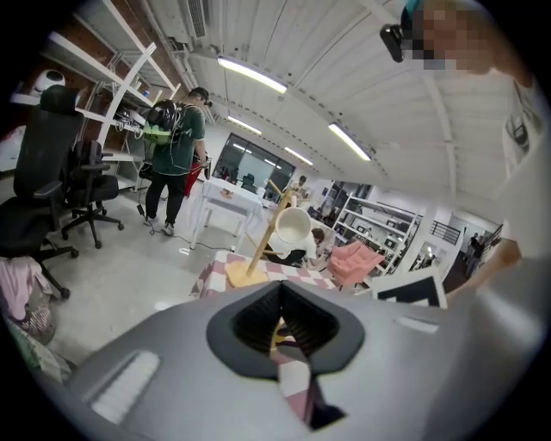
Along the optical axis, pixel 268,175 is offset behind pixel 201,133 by 13.5 ft.
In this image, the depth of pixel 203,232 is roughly 5.8 ft.
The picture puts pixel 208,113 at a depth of 10.6 ft.
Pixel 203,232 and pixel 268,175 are 13.1 ft apart.
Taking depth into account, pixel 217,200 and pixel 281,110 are 9.5 ft apart.
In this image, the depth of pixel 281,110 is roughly 8.7 ft.
